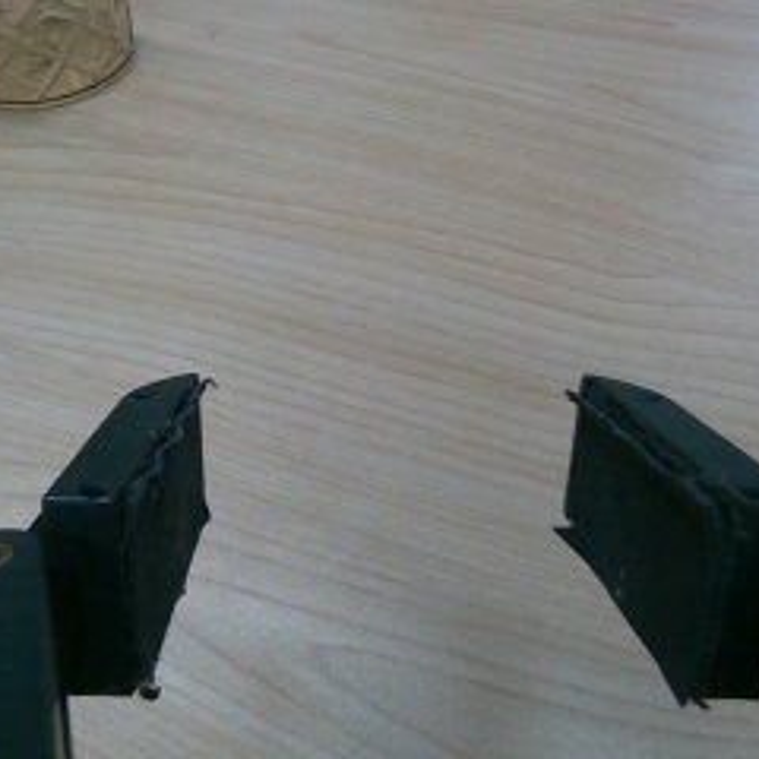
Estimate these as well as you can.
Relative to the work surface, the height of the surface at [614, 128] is 0.000 metres.
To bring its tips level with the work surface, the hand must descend 0.043 metres.
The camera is 0.138 metres above the work surface.
